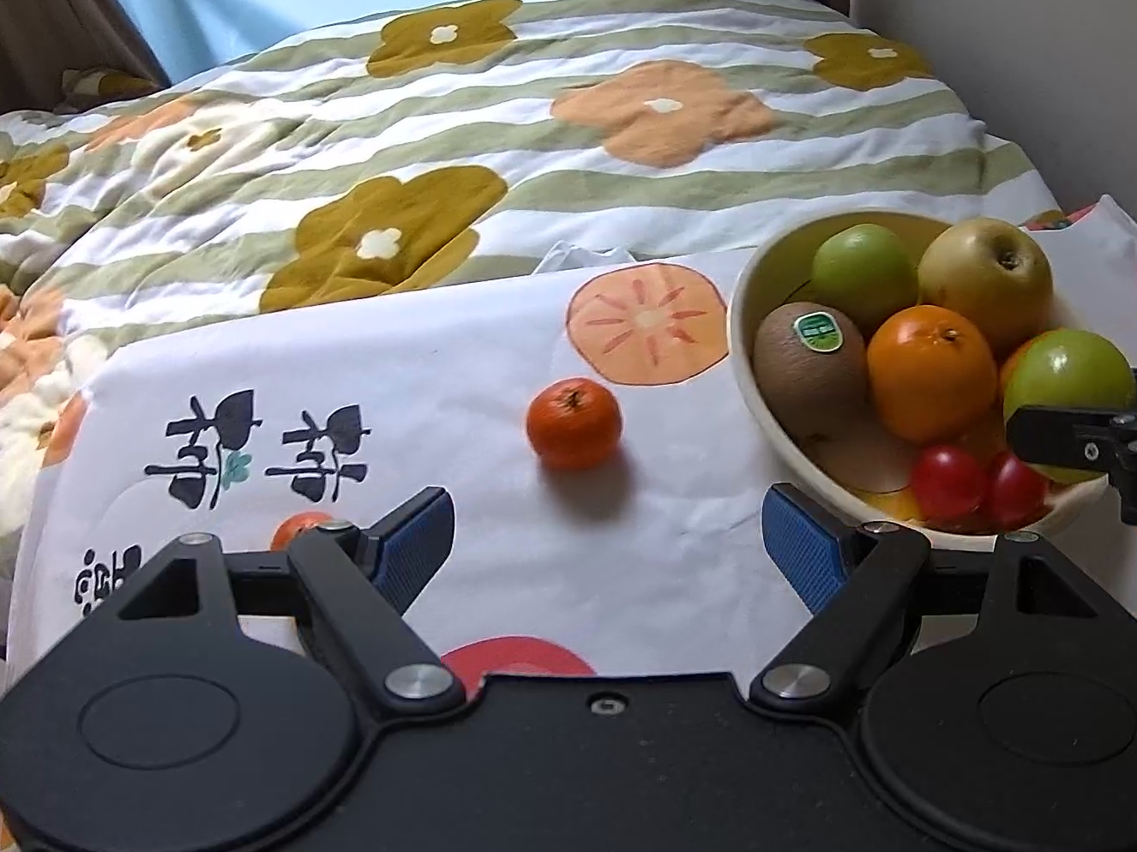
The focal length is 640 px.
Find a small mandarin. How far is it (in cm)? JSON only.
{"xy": [574, 423], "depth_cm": 25.1}
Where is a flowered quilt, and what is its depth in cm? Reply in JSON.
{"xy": [448, 145], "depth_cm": 75.2}
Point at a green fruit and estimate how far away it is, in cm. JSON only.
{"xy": [1066, 372], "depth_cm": 18.0}
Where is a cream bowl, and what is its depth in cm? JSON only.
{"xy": [753, 398], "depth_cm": 24.3}
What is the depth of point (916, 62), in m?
0.880
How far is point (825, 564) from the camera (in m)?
0.106
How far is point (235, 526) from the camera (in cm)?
24.6
